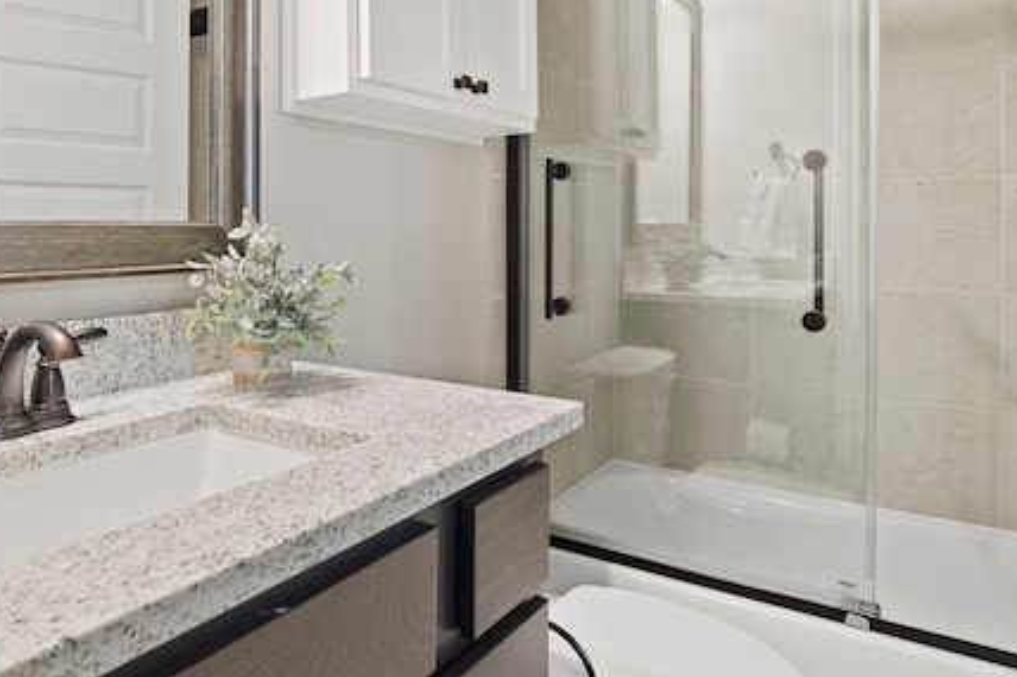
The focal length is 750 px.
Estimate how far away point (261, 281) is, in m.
1.038
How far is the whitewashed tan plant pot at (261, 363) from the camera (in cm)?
103.8
